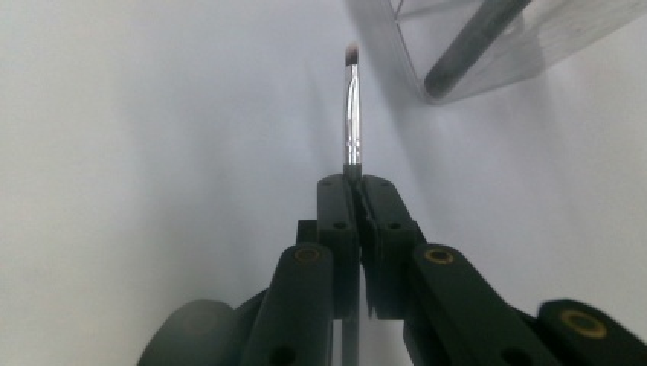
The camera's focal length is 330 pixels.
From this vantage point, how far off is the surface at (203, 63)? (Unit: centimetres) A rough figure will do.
15 centimetres, roughly.
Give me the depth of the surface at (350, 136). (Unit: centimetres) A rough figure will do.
It's 13 centimetres away.
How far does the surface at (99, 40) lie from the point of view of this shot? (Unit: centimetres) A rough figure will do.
It's 15 centimetres away.
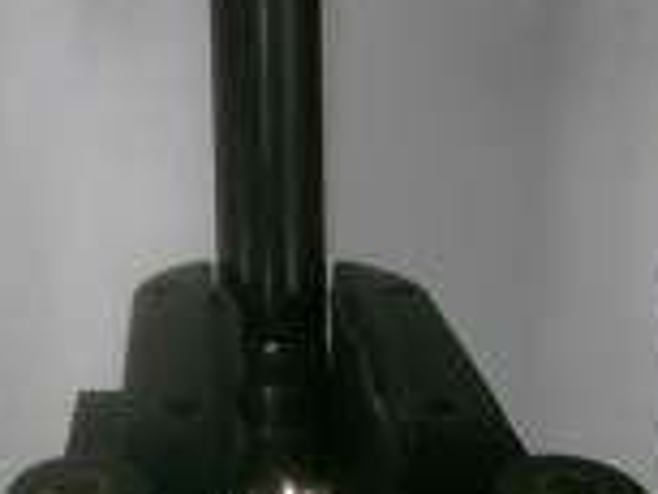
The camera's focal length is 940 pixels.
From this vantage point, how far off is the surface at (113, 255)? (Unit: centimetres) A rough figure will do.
17 centimetres, roughly.
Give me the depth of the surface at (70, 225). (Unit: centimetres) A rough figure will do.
It's 16 centimetres away.
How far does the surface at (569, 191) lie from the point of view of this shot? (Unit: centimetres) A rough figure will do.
It's 19 centimetres away.
